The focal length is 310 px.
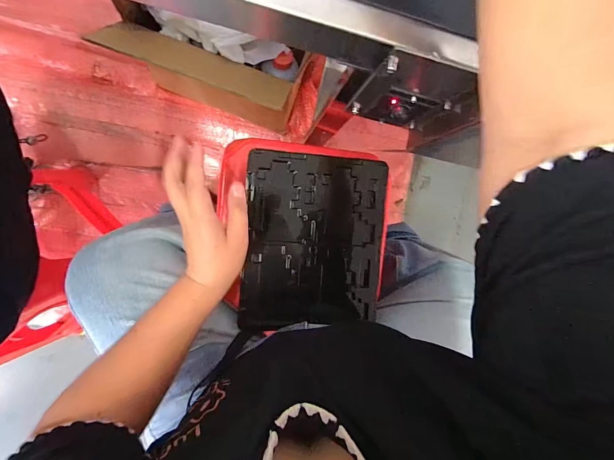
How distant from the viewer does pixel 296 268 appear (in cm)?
48.4

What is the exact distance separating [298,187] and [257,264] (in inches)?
5.29

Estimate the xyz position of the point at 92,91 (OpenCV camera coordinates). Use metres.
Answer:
(-0.608, -0.393, 0.879)

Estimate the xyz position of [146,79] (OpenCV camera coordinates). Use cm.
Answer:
(-43.9, -41.0, 84.4)

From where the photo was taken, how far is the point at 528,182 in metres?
0.17

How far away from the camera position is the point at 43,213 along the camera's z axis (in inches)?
34.32

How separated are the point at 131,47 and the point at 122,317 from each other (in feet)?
1.59

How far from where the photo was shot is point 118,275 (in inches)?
16.51

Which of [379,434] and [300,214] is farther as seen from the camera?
[300,214]

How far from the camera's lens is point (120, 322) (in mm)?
410

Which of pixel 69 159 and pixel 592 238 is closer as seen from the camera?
pixel 592 238

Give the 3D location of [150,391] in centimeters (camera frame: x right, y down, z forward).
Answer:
(-14.9, 15.3, 29.4)

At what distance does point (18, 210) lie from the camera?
490mm

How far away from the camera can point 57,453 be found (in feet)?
0.74

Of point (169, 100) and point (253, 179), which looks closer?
point (253, 179)

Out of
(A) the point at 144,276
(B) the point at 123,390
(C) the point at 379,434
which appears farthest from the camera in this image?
(A) the point at 144,276

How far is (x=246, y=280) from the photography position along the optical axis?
0.47 m

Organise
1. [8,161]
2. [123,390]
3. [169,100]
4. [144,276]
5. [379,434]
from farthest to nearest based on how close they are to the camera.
[169,100], [8,161], [144,276], [379,434], [123,390]

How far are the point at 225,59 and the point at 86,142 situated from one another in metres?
0.55

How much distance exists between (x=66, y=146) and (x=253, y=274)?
0.81 metres

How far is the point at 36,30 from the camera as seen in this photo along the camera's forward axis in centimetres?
77.6

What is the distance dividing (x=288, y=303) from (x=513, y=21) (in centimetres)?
41.2

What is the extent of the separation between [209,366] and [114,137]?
0.82 meters
